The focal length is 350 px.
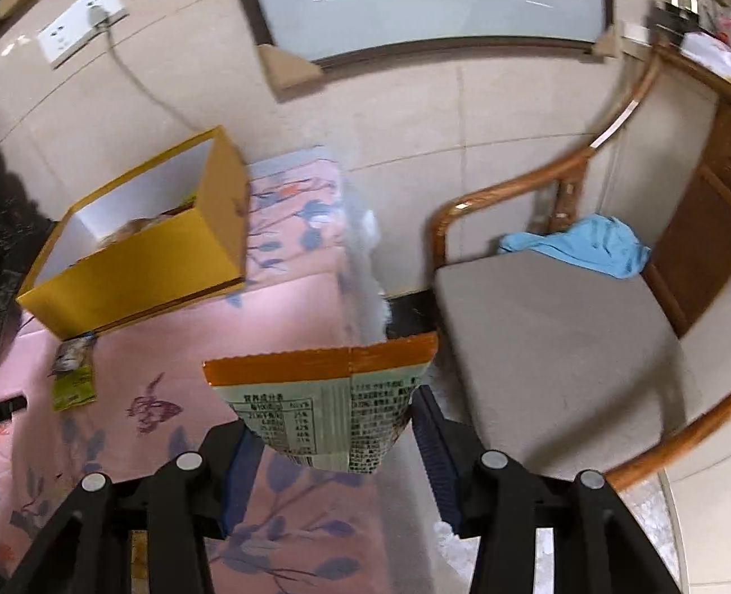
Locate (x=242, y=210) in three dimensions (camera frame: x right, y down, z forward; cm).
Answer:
(-16.3, -11.8, 43.5)

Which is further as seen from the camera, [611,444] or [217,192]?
[611,444]

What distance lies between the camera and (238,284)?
373 mm

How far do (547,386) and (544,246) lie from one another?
314 millimetres

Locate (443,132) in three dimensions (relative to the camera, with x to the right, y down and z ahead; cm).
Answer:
(15.4, -31.5, 60.3)

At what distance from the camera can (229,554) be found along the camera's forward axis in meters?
0.20

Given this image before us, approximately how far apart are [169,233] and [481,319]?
0.50 m

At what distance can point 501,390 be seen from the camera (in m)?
0.50

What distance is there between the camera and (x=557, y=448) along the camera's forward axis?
42.1 cm

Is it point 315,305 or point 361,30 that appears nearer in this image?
point 315,305

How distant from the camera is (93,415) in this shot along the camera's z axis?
0.30 meters

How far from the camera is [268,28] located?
1.210ft

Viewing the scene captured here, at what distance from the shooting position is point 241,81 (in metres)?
0.46

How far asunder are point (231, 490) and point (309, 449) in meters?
0.03

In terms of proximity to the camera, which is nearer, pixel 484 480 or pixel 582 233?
pixel 484 480

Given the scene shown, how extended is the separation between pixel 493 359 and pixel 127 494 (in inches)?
21.55

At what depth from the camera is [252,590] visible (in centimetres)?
18.2
